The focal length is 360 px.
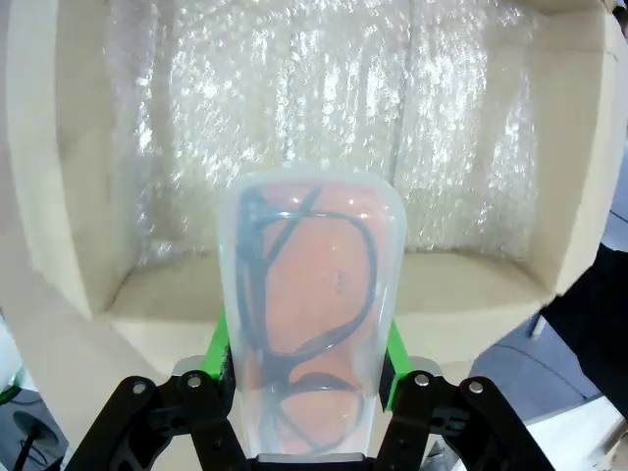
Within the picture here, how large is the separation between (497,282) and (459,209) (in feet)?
0.239

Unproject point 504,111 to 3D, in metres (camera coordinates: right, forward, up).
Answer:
(0.166, 0.266, 0.114)

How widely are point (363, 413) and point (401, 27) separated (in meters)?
0.260

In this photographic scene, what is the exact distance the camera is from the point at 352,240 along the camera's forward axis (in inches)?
4.17

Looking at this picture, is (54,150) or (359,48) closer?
(54,150)

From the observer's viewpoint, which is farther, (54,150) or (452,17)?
(452,17)

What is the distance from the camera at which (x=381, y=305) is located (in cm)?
11.3

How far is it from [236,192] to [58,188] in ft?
0.453

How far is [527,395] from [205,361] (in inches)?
94.00

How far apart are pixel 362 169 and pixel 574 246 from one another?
0.627 feet

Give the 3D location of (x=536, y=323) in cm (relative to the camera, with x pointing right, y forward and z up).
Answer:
(113.4, 155.1, -41.4)

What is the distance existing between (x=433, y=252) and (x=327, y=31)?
0.687 feet

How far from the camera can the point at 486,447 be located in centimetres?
7.9

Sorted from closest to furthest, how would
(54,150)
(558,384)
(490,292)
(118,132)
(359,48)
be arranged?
(54,150) → (118,132) → (359,48) → (490,292) → (558,384)

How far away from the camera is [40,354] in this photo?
0.340 m

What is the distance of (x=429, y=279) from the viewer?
0.279 metres

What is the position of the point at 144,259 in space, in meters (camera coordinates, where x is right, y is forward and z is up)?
(-0.138, 0.268, -0.014)

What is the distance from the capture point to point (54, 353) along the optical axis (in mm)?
340

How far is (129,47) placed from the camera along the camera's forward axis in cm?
21.0

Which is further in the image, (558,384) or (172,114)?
(558,384)

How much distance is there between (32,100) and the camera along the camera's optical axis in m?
0.155

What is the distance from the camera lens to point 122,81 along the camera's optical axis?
0.213 metres

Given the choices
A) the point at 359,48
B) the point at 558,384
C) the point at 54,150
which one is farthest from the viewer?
the point at 558,384
